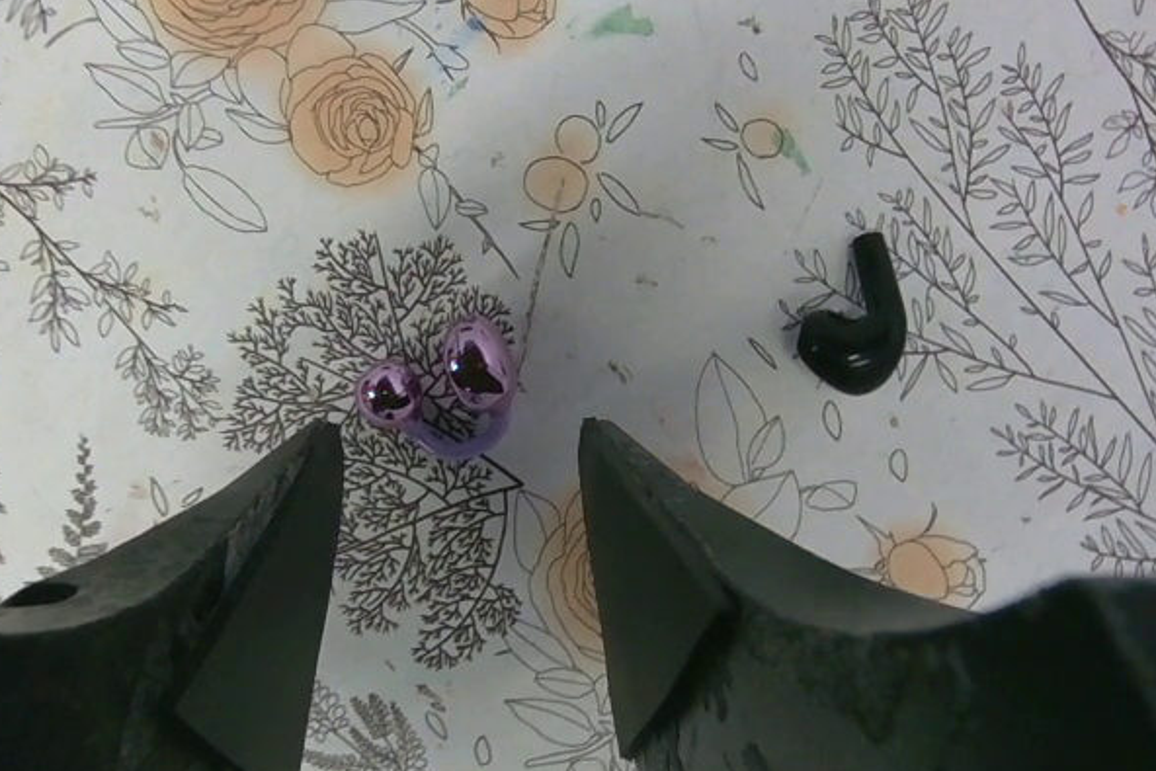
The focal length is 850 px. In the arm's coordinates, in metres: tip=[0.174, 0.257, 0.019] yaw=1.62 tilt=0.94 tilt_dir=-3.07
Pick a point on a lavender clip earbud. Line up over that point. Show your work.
Lavender clip earbud: pixel (481, 367)
Going straight down, the gripper lands at: (460, 437)
Error right in the picture ≈ 0.004 m
Error up in the picture ≈ 0.013 m
Picture right, in the arm's axes = (cos(yaw), sin(yaw)) = (cos(1.62), sin(1.62)) = (-0.049, 0.999)
Picture up, in the arm's axes = (-sin(yaw), cos(yaw)) = (-0.999, -0.049)
Move = error right × picture right + error up × picture up = 0.004 × (-0.049, 0.999) + 0.013 × (-0.999, -0.049) = (-0.013, 0.003) m
Goal = tip + move = (0.174, 0.257) + (-0.013, 0.003) = (0.161, 0.260) m
Length of the move = √((-0.013)² + 0.003²) = 0.013 m
Lined up already (within 0.02 m)? 0.013 < 0.02, so yes
